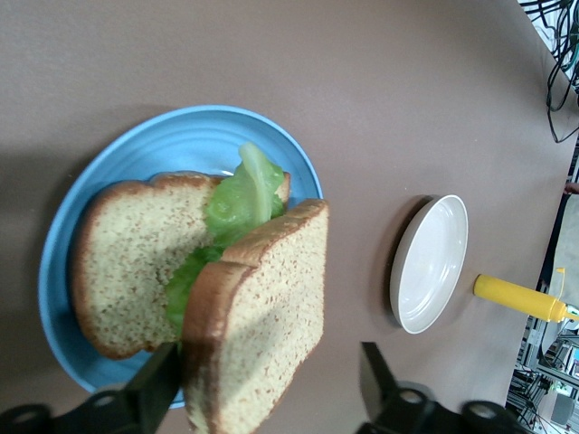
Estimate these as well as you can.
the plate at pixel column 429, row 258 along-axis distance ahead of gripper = 348 millimetres
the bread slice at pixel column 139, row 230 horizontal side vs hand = left
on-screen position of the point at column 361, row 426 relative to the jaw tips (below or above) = below
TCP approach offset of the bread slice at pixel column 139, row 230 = 32 millimetres
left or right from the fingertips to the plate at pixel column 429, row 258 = right
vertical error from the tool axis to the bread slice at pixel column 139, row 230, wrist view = 55 millimetres up
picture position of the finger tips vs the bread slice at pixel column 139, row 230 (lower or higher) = lower
